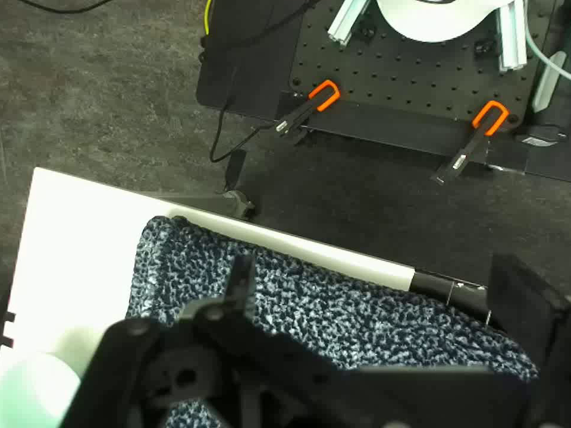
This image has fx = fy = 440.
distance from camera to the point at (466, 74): 0.551 metres
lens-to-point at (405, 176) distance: 1.387 metres
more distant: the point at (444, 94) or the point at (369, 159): the point at (369, 159)
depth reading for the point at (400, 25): 0.540 metres
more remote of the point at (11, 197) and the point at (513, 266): the point at (11, 197)
